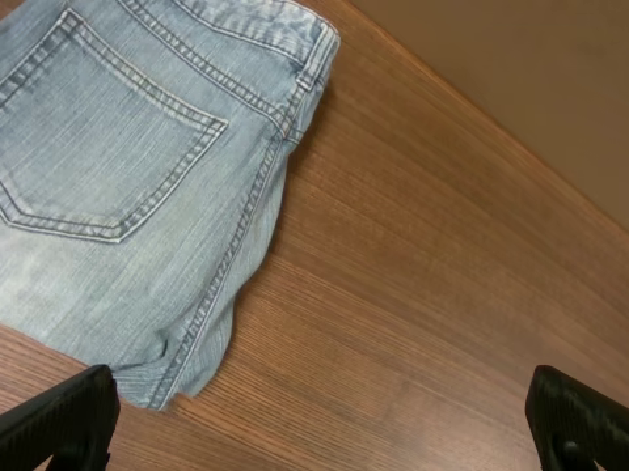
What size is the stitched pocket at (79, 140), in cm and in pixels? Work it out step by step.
Real span: about 12.6 cm
Edge pixels: (5, 77), (157, 207)
Span in the image = sqrt((157 - 5)^2 + (207 - 77)^2) = 200 px
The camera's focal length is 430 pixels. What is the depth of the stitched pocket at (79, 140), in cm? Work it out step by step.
Distance from the camera = focal length * real span / span in the image = 430 * 12.6 / 200 = 27.1 cm
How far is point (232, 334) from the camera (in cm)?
31.8
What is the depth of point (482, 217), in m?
0.423
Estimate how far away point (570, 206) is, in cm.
47.2
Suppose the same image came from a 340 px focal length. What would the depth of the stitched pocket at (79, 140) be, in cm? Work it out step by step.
Distance from the camera = focal length * real span / span in the image = 340 * 12.6 / 200 = 21.4 cm
